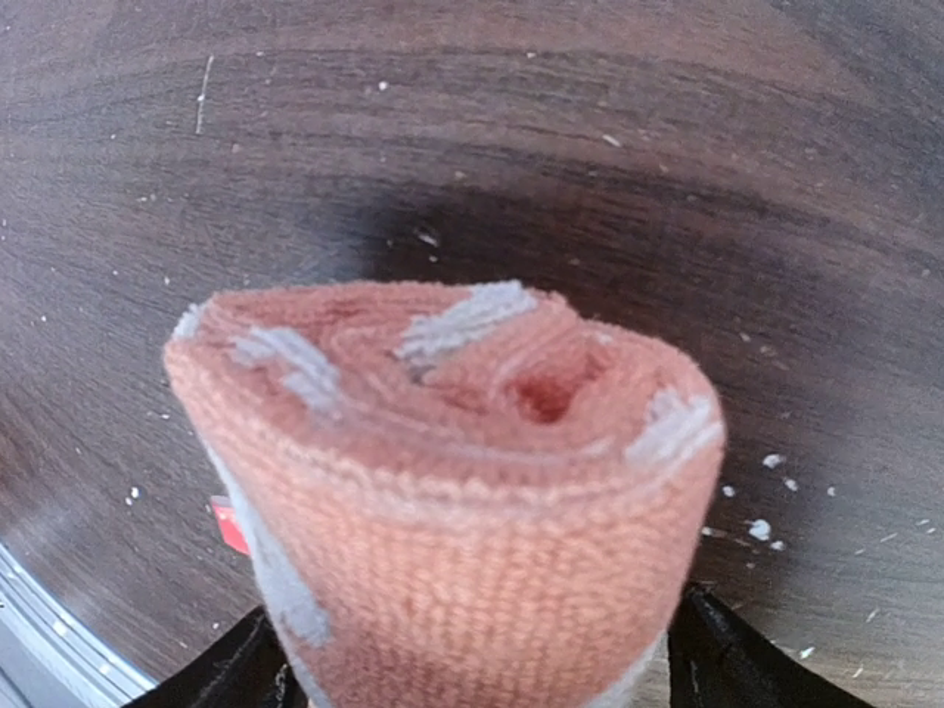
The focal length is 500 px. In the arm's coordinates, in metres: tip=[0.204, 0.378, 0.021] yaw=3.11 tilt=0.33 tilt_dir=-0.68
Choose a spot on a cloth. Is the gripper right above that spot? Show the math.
Cloth: pixel (469, 472)
Where the gripper would land: (499, 590)
Offset right in the image ≈ 0.008 m, after correcting for the viewing angle (in raw pixels, the point is left of the landing spot)
Offset up in the image ≈ 0.052 m
Image right, in the arm's axes = (cos(yaw), sin(yaw)) = (cos(3.11), sin(3.11)) = (-1.000, 0.032)
Image up, in the arm's axes = (-sin(yaw), cos(yaw)) = (-0.032, -1.000)
Move = offset right × image right + offset up × image up = 0.008 × (-1.000, 0.032) + 0.052 × (-0.032, -1.000) = (-0.010, -0.052) m
Target = tip + move = (0.204, 0.378) + (-0.010, -0.052) = (0.194, 0.326) m
Length of the move = √((-0.010)² + (-0.052)²) = 0.053 m
Lined up (within 0.02 m)? 0.053 ≥ 0.02, so no
